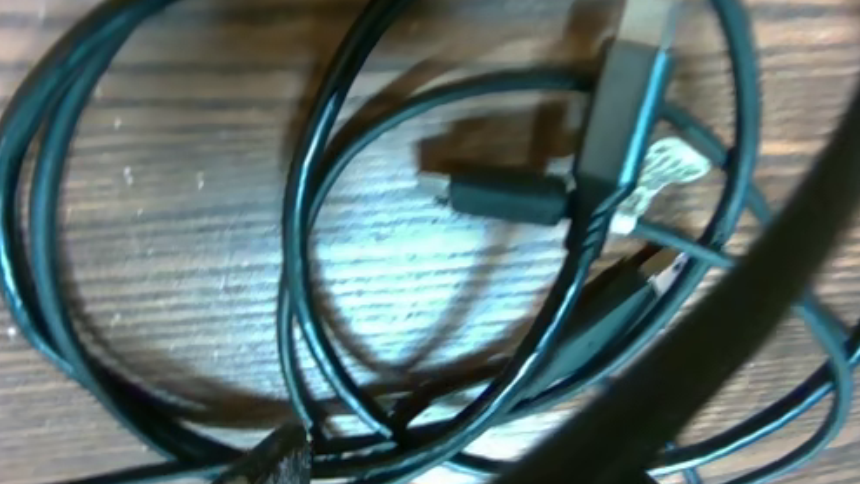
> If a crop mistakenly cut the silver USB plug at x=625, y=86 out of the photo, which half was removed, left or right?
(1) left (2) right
2
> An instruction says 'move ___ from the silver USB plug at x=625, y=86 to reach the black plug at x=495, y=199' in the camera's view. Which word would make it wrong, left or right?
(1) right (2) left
1
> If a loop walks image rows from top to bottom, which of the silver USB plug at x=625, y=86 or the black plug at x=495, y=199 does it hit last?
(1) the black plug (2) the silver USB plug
1
